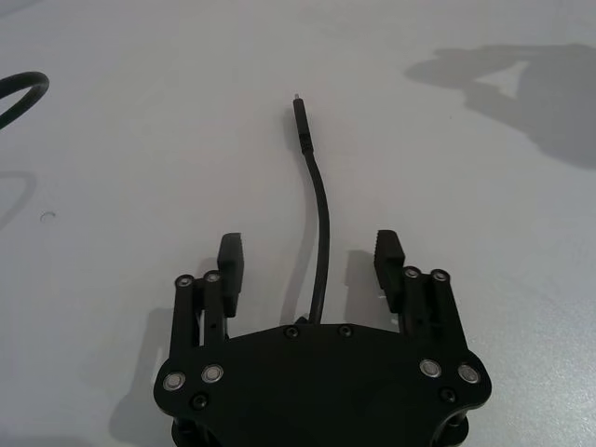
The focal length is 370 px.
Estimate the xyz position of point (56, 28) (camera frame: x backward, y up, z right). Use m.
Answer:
(-0.315, 0.173, -0.210)

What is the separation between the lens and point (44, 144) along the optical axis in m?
0.23

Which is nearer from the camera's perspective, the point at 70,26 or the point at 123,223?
the point at 123,223

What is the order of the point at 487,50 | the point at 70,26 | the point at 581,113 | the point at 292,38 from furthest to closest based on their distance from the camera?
the point at 70,26, the point at 292,38, the point at 487,50, the point at 581,113

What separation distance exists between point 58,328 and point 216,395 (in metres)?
0.11

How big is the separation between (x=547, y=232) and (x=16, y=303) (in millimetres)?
254

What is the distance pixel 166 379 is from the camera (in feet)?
0.33

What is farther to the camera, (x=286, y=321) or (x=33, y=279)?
(x=33, y=279)

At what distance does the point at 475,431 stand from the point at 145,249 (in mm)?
163

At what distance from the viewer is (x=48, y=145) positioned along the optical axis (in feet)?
0.76

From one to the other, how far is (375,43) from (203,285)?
0.22 metres

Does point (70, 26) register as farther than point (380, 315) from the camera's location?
Yes

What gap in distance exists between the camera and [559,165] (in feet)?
0.63

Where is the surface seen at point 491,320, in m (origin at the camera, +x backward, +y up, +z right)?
(-0.152, -0.039, 0.080)

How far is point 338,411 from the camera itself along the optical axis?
0.09 m

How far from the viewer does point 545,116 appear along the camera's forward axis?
213mm

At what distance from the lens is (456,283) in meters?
0.16

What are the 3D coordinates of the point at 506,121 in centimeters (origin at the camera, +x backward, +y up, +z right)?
(-21.3, 6.2, 12.1)

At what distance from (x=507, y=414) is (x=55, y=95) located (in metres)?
0.33

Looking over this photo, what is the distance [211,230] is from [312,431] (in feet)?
0.40

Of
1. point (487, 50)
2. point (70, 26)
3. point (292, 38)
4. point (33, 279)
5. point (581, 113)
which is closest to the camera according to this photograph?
point (33, 279)

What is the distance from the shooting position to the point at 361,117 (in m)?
0.22

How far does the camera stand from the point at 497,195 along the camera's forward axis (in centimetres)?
18.6
